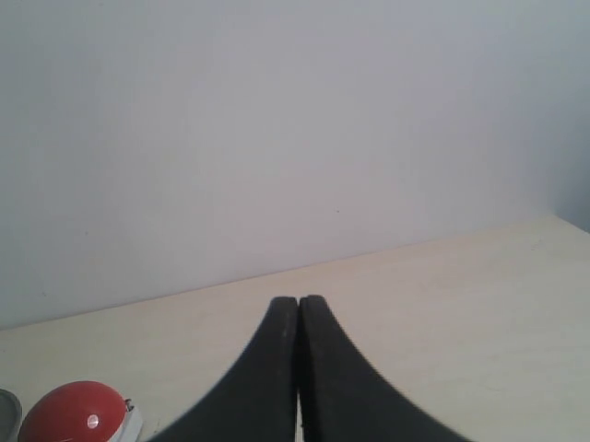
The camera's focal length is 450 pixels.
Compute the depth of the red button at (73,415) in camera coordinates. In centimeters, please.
It's about 38.2 cm away.
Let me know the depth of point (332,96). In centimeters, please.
Looks like 54.7 cm.
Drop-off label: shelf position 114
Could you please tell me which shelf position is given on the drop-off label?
The label gives shelf position 114.
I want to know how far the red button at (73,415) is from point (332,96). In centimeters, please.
Roughly 41.7 cm.
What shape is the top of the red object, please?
It is a rounded dome.
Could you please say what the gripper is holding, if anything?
Nothing that can be seen.
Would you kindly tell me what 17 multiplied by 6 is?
It is 102.
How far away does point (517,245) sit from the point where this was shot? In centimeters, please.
62.7 cm or so.
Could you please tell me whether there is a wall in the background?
Yes, there is.
